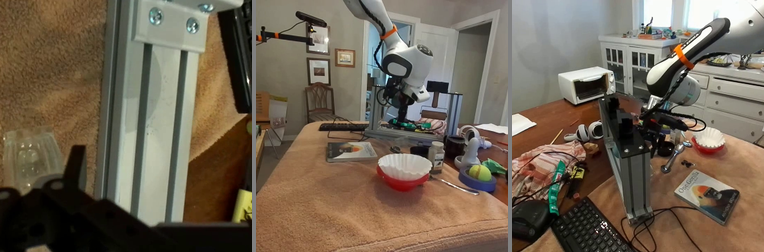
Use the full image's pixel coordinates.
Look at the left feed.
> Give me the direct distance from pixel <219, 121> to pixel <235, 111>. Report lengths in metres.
Best guess: 0.031 metres.
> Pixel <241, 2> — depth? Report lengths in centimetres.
Depth: 23.9 centimetres.
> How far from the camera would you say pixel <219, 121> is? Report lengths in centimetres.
It's roughly 35.6 centimetres from the lens.
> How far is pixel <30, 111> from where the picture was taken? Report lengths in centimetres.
Approximately 23.4 centimetres.
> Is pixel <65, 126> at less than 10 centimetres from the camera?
No
